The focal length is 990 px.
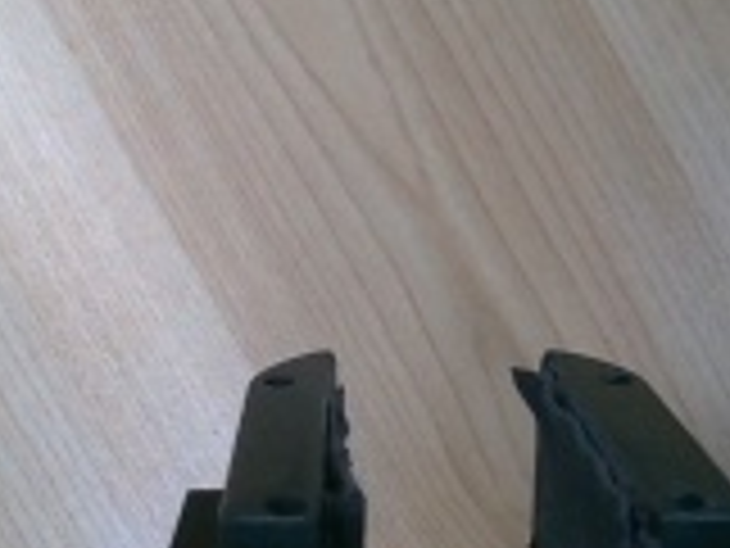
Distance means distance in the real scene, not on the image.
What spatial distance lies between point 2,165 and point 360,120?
61 mm

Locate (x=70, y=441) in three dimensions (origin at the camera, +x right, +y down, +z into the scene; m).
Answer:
(-0.049, 0.028, 0.162)

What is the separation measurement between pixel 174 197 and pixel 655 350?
0.082m

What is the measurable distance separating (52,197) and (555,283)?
0.277ft

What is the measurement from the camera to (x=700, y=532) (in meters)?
0.073

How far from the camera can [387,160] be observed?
16.2 cm

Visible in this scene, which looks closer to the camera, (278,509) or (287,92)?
(278,509)

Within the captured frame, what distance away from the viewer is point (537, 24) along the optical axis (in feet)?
0.532

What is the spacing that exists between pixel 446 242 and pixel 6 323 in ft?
0.245

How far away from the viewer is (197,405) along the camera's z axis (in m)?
0.161

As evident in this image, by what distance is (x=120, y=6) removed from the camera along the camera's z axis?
168 millimetres

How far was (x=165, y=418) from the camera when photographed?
161 millimetres

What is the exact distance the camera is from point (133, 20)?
167 millimetres

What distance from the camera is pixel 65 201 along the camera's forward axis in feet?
0.544

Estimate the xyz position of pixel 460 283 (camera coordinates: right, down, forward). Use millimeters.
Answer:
(15, 2, 160)

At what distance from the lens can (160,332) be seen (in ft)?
0.534

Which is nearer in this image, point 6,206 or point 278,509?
point 278,509

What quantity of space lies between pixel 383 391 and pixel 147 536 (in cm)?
4.6

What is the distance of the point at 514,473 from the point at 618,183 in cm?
4.9

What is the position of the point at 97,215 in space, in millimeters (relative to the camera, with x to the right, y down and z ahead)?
(-45, -10, 165)

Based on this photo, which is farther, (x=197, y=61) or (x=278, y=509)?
(x=197, y=61)
